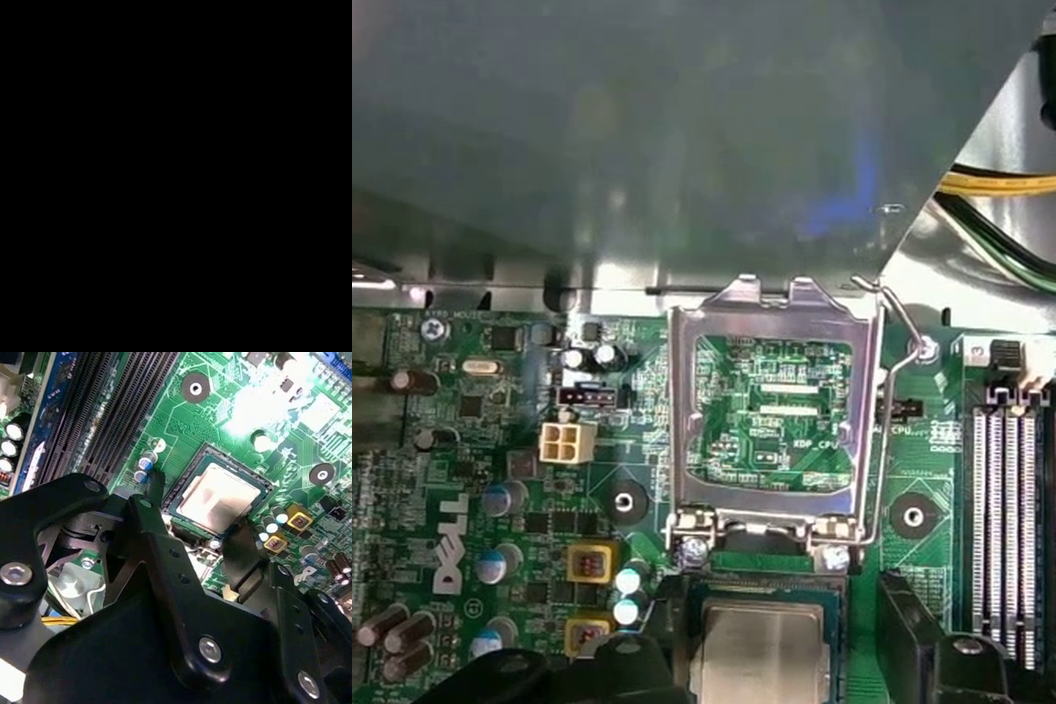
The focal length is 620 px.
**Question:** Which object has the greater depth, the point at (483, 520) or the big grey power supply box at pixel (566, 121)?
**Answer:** the point at (483, 520)

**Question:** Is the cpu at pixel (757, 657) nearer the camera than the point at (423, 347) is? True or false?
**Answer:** true

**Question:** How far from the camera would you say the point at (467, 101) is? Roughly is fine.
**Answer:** 7 cm

